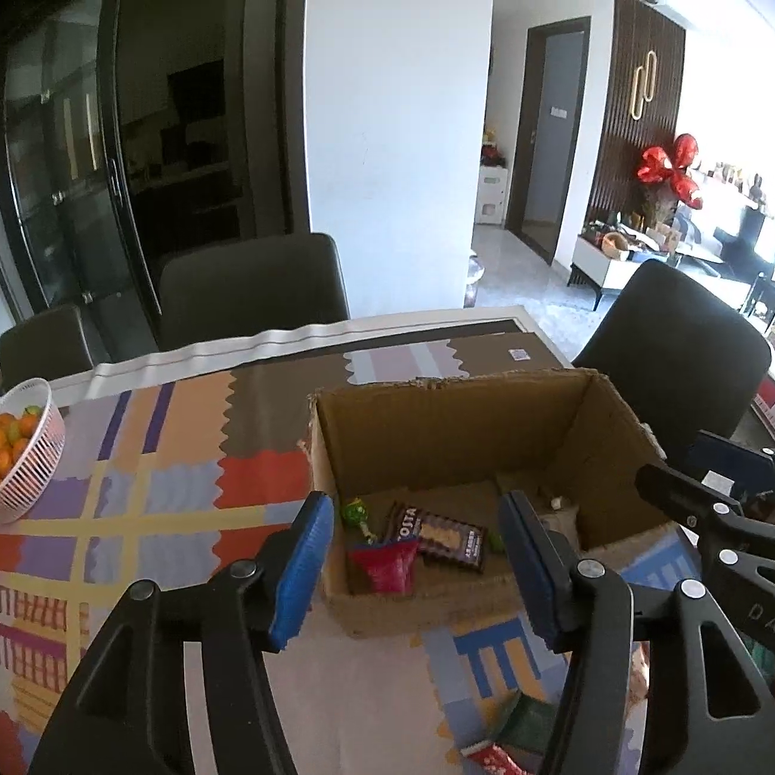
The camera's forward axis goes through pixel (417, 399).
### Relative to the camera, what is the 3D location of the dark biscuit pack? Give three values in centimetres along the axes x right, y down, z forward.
(2.5, 11.7, 30.6)

